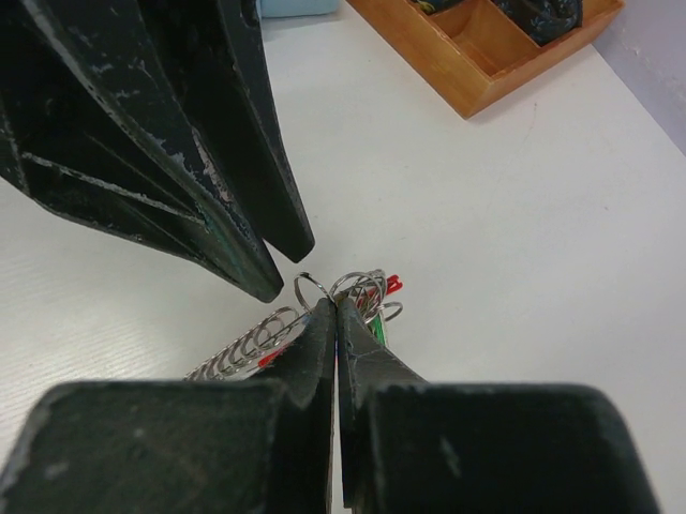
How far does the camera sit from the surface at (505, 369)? around 31.3 centimetres
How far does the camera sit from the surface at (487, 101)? around 40.3 centimetres
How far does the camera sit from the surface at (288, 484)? around 4.2 centimetres
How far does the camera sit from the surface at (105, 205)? around 12.9 centimetres
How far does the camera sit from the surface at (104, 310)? around 26.8 centimetres
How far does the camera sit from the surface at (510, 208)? around 37.7 centimetres
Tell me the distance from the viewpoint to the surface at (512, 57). around 42.8 centimetres
